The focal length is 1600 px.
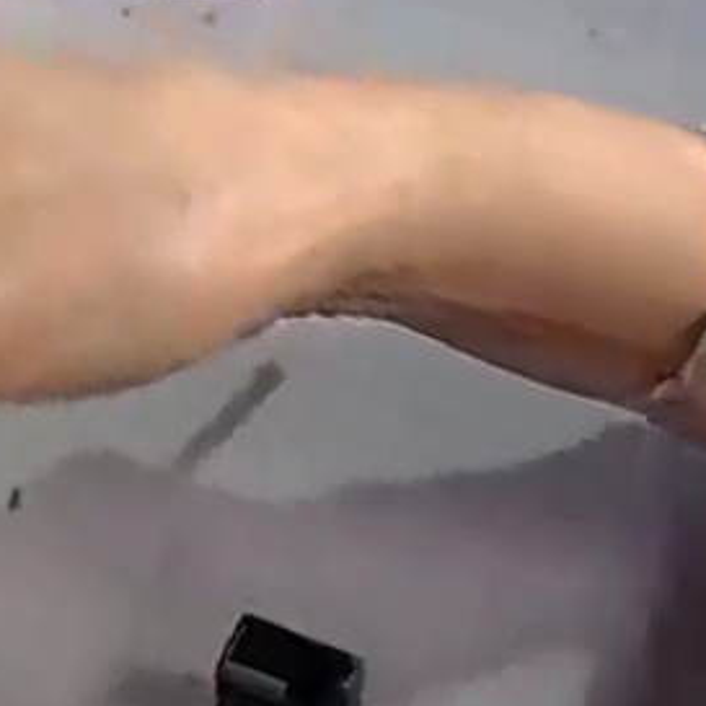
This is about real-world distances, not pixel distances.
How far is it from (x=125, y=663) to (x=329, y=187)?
0.416ft

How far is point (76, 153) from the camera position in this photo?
0.220 m

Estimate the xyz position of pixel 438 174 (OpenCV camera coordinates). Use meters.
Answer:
(0.013, -0.027, 0.242)

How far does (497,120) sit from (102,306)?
2.78 inches

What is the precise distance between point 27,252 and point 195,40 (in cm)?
25.8

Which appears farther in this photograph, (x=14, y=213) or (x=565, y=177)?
(x=565, y=177)

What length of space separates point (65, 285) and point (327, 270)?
0.129 ft

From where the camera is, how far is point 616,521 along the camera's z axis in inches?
13.99

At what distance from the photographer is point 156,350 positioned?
0.749 ft

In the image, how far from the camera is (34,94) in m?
0.225

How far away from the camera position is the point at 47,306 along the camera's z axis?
22.1 centimetres

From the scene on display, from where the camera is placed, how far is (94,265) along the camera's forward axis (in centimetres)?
22.1

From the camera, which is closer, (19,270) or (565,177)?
(19,270)

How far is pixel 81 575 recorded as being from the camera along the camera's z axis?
327mm

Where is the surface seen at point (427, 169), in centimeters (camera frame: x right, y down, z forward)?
(1.1, -2.8, 24.1)

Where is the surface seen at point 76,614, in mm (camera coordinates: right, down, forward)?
(-55, 52, 323)

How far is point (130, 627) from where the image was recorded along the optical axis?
323mm

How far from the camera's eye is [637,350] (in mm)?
279

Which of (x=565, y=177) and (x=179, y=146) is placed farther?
(x=565, y=177)
